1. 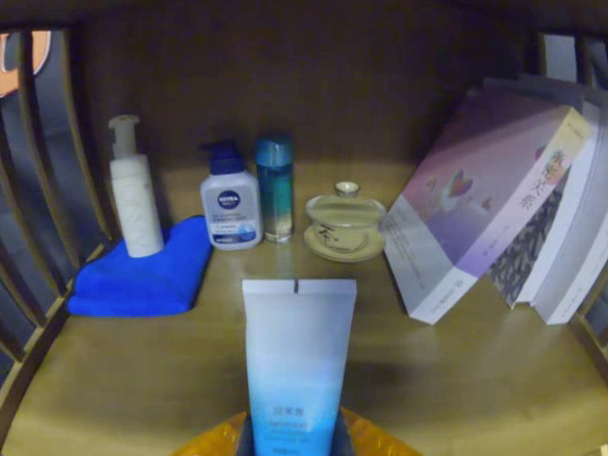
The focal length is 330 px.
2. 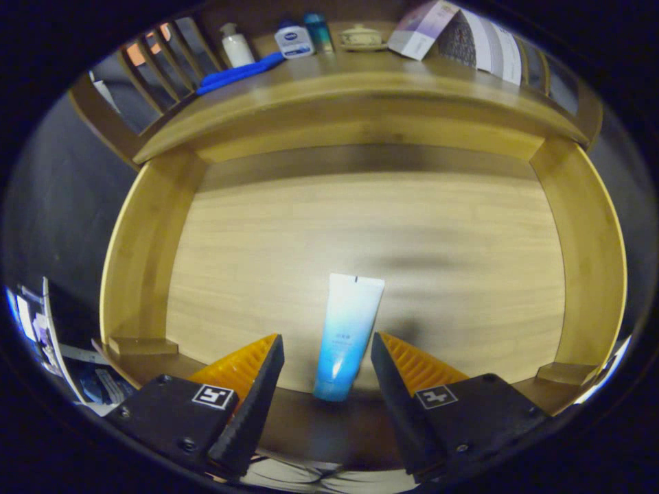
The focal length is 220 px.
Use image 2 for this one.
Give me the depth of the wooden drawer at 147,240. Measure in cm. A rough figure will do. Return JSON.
{"result_cm": 20}
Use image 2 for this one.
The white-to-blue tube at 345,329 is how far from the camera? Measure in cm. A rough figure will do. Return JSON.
{"result_cm": 17}
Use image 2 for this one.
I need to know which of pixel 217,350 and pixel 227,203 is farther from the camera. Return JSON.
{"result": "pixel 227,203"}
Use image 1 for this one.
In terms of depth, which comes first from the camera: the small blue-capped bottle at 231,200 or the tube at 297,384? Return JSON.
{"result": "tube"}
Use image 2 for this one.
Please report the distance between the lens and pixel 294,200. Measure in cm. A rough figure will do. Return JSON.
{"result_cm": 24}
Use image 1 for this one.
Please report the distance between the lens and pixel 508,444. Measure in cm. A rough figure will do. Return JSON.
{"result_cm": 14}
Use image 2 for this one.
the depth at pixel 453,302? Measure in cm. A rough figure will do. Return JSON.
{"result_cm": 17}
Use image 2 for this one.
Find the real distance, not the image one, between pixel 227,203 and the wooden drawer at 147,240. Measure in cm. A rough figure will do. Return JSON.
{"result_cm": 12}
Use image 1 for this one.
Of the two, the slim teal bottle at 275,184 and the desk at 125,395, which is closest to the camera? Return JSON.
{"result": "desk"}
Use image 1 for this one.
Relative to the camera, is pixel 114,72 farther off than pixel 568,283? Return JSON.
{"result": true}
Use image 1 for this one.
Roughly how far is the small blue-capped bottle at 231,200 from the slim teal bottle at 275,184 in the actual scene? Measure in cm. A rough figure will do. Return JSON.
{"result_cm": 5}
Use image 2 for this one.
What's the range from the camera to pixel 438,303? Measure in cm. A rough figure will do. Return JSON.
{"result_cm": 17}
